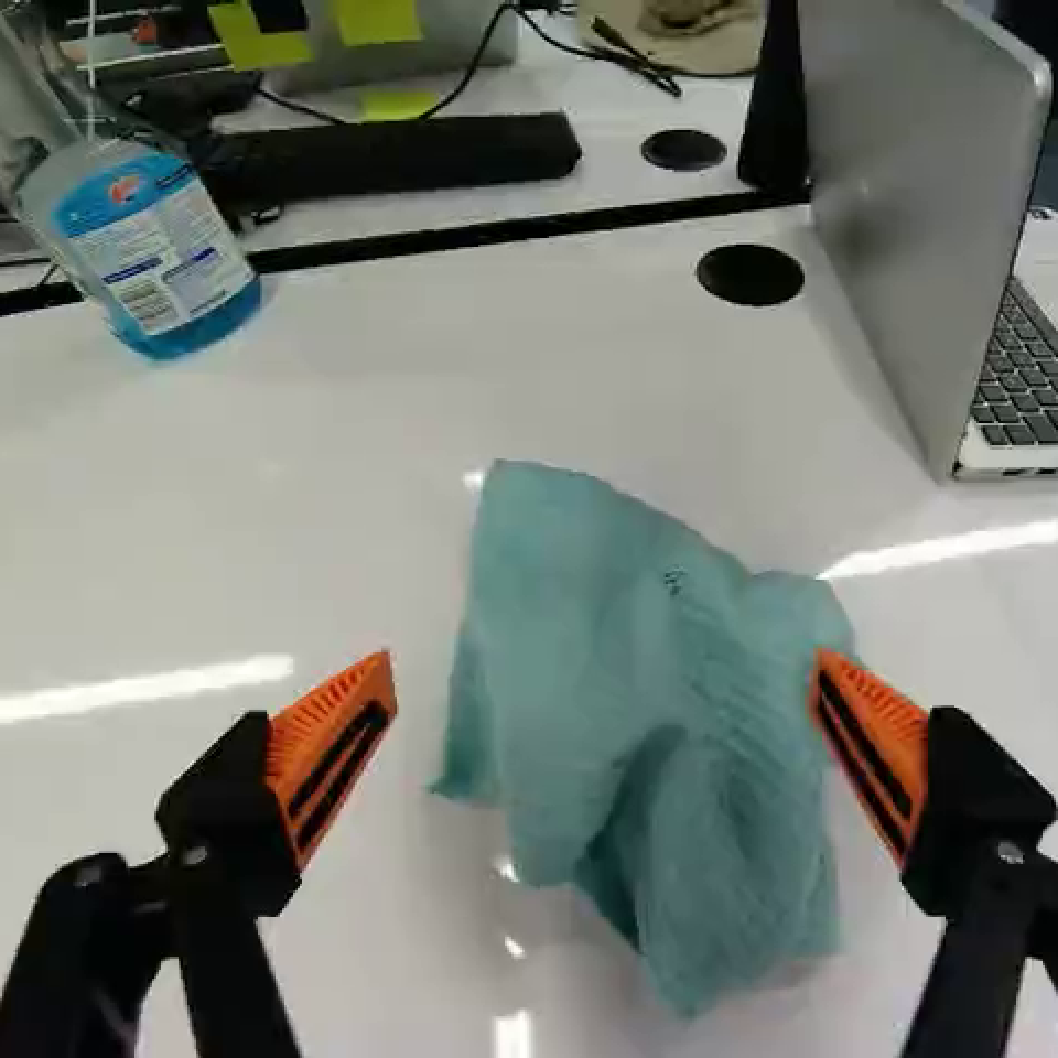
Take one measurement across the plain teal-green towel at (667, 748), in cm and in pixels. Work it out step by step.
True size ≈ 16.2 cm
Edge pixels: (449, 713), (825, 774)
Apparent size = sqrt((825 - 449)^2 + (774 - 713)^2) = 381 px
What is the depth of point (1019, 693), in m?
0.260
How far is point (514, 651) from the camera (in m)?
0.220
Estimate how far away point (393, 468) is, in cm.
34.0
